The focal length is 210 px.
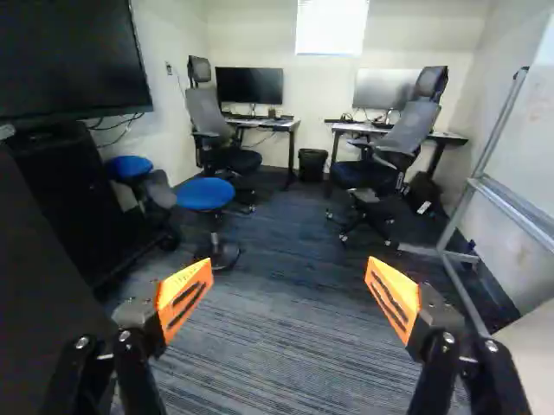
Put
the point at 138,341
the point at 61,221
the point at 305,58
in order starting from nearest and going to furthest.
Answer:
the point at 138,341 → the point at 61,221 → the point at 305,58

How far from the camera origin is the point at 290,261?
4.897 ft

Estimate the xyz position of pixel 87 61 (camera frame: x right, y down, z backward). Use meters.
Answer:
(-0.985, -0.780, -0.990)

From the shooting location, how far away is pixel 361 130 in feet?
6.635

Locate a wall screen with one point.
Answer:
(73, 57)

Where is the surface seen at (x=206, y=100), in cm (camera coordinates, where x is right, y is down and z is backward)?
(-69.4, -103.6, -182.4)

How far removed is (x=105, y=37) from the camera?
104.7cm

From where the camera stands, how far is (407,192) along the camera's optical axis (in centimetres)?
246.9

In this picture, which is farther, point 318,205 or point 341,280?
point 318,205

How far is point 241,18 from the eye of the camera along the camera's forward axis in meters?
2.257

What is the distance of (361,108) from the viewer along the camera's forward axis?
93.20 inches

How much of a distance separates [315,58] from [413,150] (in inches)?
65.02

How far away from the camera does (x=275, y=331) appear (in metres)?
1.059

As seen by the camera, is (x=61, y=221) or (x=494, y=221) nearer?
(x=61, y=221)

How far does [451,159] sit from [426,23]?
51.60 inches

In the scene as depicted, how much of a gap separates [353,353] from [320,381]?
0.685ft

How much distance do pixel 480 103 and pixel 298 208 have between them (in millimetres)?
1844

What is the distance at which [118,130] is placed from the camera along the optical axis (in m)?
1.547
